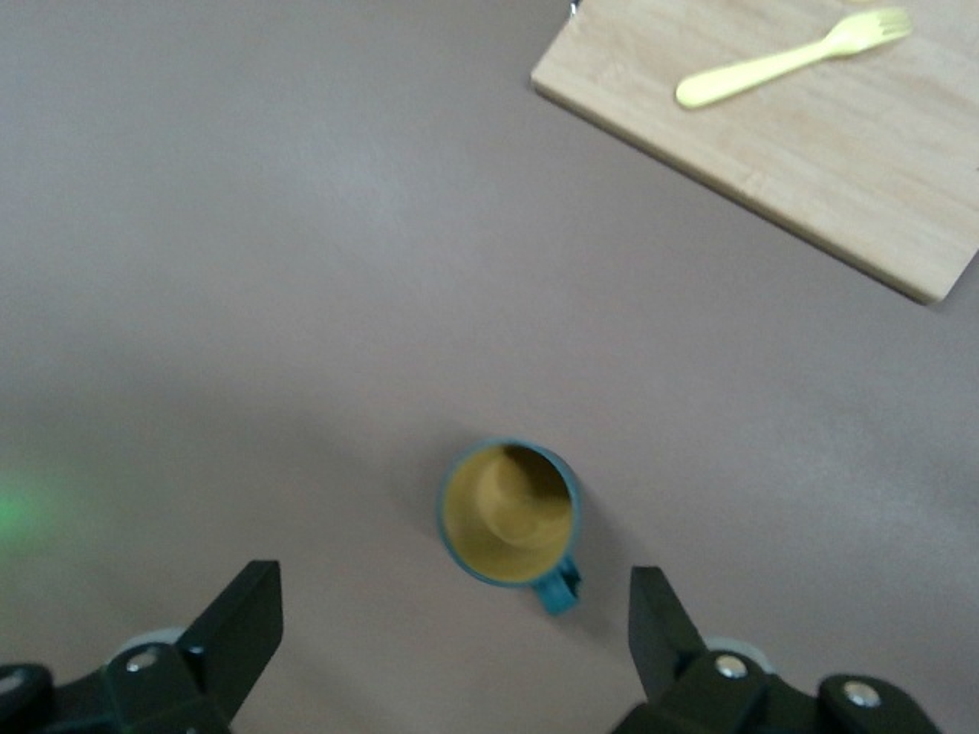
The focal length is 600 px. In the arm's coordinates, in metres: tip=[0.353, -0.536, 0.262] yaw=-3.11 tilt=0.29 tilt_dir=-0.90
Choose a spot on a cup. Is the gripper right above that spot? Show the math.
Cup: at (508, 497)
Spot straight below the gripper: (548, 512)
Offset right in the picture ≈ -0.028 m
Offset up in the picture ≈ 0.010 m
Picture right, in the arm's axes = (cos(yaw), sin(yaw)) = (cos(-3.11), sin(-3.11)) = (-1.000, -0.032)
Picture up, in the arm's axes = (-sin(yaw), cos(yaw)) = (0.032, -1.000)
Move = offset right * picture right + offset up * picture up = -0.028 * (-1.000, -0.032) + 0.010 * (0.032, -1.000) = (0.028, -0.009) m
Target = tip + move = (0.353, -0.536) + (0.028, -0.009) = (0.381, -0.545) m
Distance to move = sqrt(0.028^2 + (-0.009)^2) = 0.029 m
Lined up (within 0.02 m)? 0.029 >= 0.02, so no
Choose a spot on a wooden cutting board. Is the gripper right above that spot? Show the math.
Wooden cutting board: at (854, 152)
Spot straight below the gripper: (548, 512)
Offset right in the picture ≈ 0.221 m
Offset up in the picture ≈ 0.241 m
Picture right, in the arm's axes = (cos(yaw), sin(yaw)) = (cos(-3.11), sin(-3.11)) = (-1.000, -0.032)
Picture up, in the arm's axes = (-sin(yaw), cos(yaw)) = (0.032, -1.000)
Move = offset right * picture right + offset up * picture up = 0.221 * (-1.000, -0.032) + 0.241 * (0.032, -1.000) = (-0.213, -0.248) m
Target = tip + move = (0.353, -0.536) + (-0.213, -0.248) = (0.140, -0.784) m
Distance to move = sqrt((-0.213)^2 + (-0.248)^2) = 0.327 m
Lined up (within 0.02 m)? 0.327 >= 0.02, so no
